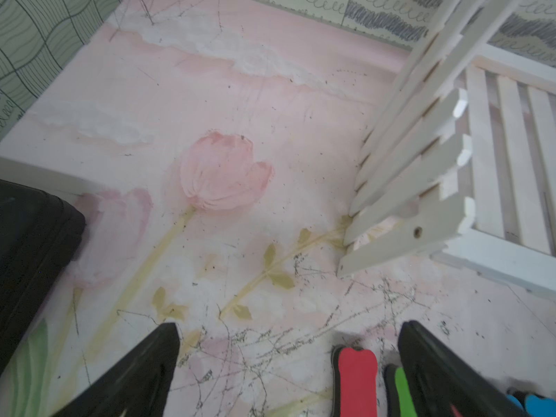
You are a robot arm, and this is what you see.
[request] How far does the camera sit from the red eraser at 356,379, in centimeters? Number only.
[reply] 20.8
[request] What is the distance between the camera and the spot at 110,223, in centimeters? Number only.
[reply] 25.7
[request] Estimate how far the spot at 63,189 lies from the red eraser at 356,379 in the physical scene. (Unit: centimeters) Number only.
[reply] 34.8
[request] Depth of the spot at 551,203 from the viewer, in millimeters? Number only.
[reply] 159
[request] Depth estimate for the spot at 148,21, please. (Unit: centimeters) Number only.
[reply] 37.1
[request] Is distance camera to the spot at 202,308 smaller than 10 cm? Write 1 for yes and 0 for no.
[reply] 0
